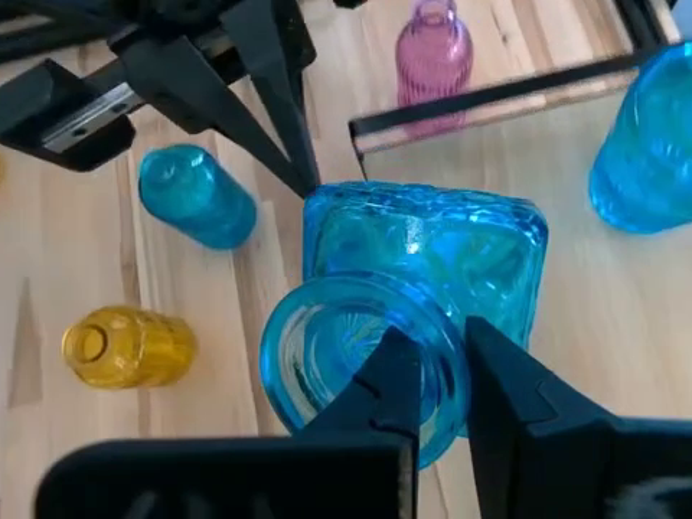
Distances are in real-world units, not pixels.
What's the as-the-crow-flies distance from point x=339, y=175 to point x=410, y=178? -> 6.9 inches
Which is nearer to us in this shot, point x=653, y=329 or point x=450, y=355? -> point x=450, y=355
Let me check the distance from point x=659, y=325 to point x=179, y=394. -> 14.2 inches
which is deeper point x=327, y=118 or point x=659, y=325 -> point x=327, y=118
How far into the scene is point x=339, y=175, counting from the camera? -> 17.0 inches
